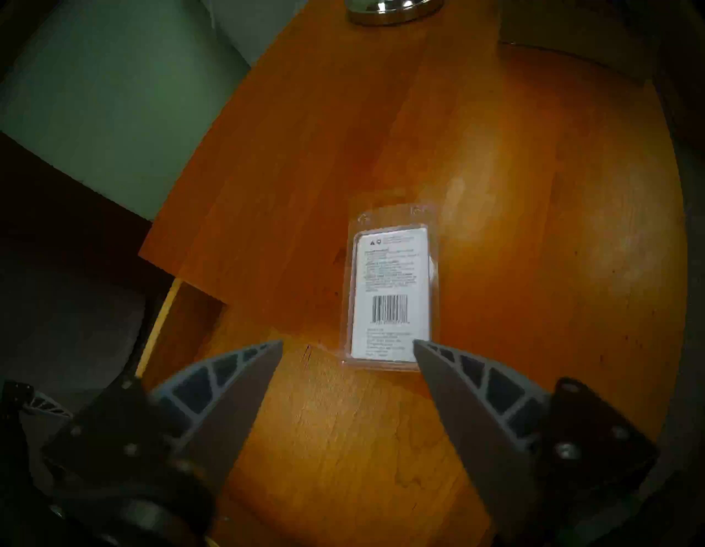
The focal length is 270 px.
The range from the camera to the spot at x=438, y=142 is 9.6 in.
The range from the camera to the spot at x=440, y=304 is 7.9 in.
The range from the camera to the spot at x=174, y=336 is 12.7 in.
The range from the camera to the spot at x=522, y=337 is 7.0 in.
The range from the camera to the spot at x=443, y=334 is 7.6 in.
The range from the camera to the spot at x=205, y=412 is 2.5 in.
